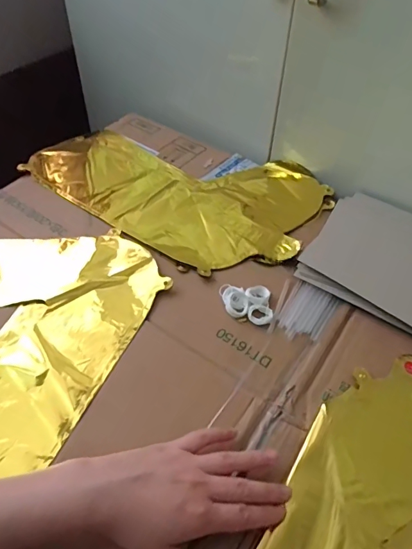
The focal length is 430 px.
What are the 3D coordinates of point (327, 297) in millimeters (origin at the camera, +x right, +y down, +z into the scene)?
(139, 27, 494)

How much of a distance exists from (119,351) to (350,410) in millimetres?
230

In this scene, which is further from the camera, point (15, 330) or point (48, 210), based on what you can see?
point (48, 210)

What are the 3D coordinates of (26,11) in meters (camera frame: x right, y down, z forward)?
(-0.403, -0.590, 0.970)

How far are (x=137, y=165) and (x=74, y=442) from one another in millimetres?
418

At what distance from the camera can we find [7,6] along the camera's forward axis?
92.2 centimetres

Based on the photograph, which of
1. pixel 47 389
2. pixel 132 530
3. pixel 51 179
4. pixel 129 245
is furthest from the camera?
pixel 51 179

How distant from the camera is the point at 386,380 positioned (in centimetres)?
42.4

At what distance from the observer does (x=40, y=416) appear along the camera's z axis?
395mm

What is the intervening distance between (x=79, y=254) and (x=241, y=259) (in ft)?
0.64

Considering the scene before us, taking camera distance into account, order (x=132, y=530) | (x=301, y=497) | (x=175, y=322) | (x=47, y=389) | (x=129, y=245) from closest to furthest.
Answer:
(x=132, y=530), (x=301, y=497), (x=47, y=389), (x=175, y=322), (x=129, y=245)

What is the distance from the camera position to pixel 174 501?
0.31 meters

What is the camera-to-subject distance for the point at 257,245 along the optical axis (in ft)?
1.77

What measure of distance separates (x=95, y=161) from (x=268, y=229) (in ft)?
0.97

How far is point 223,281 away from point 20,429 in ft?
0.84

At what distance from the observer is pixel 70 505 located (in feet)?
0.94

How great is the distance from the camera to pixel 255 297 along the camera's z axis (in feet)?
1.57

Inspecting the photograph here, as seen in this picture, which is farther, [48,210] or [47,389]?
[48,210]

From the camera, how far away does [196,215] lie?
1.890 ft

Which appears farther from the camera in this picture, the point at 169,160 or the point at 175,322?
the point at 169,160

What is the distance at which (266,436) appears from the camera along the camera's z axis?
390 millimetres

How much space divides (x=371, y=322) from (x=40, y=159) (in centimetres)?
51.7

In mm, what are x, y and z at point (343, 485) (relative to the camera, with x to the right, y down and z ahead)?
(114, 175, 357)
